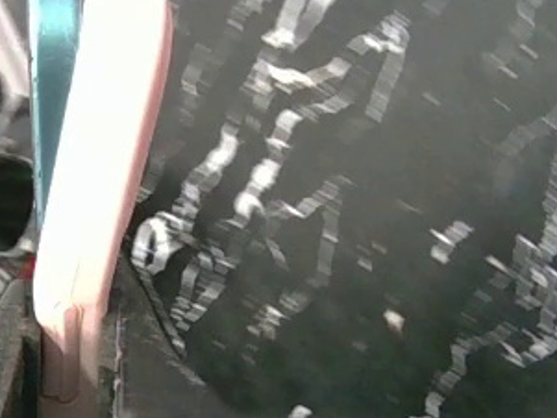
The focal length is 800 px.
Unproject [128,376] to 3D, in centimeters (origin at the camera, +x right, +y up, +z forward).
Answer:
(-1.8, -2.0, 9.5)

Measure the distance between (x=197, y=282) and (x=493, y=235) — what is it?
151 millimetres

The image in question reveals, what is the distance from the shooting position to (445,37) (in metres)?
0.314

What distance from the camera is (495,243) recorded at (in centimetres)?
28.1

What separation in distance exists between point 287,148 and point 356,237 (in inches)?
2.33

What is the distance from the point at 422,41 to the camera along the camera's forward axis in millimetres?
321

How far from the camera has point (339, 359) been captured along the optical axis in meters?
0.316

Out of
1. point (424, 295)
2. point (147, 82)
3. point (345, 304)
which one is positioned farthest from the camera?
point (345, 304)

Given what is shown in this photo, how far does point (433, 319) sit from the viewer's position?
291 mm

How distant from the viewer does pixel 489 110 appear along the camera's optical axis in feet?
0.964

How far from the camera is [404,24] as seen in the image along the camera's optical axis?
32.8 centimetres

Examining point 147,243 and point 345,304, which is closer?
point 345,304

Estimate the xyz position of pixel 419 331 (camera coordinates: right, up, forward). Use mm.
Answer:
(47, -43, 294)

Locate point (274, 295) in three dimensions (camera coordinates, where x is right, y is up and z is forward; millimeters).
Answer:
(-3, -37, 347)

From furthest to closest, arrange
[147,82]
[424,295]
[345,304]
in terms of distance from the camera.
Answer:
[345,304] > [424,295] > [147,82]

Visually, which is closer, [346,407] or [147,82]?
[147,82]

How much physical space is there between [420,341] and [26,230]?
28.3cm

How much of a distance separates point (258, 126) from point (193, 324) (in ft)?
0.320

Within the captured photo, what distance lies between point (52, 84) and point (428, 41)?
0.229 meters

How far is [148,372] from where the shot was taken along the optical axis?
9.7cm

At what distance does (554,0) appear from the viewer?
286 mm

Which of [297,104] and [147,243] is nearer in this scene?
[297,104]
